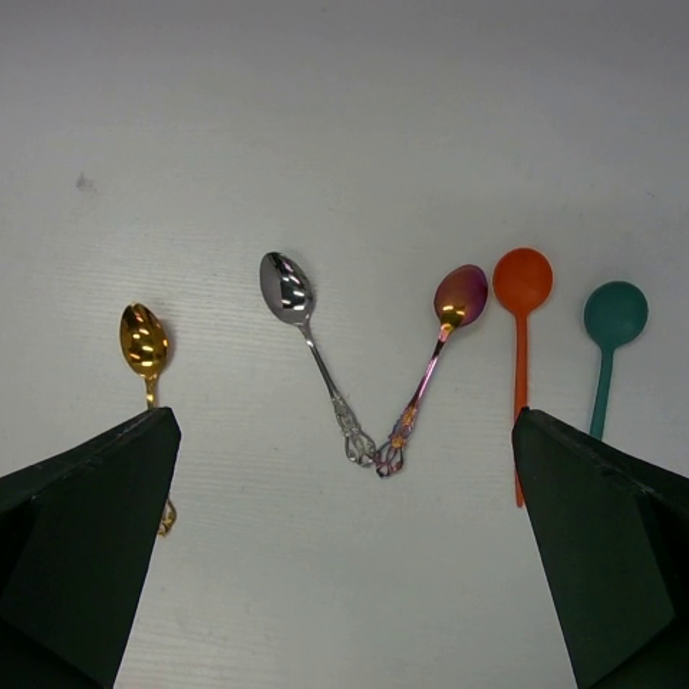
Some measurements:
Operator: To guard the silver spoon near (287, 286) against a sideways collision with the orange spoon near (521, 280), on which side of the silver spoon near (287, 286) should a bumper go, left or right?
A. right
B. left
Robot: A
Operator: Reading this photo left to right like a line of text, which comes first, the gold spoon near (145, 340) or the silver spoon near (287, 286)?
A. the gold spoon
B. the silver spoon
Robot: A
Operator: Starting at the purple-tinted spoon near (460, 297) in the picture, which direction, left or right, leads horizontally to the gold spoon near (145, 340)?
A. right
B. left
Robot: B
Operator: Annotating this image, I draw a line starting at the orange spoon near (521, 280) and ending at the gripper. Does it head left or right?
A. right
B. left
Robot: B
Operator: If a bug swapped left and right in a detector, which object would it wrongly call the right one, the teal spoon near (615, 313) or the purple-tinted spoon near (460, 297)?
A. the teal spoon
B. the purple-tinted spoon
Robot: B
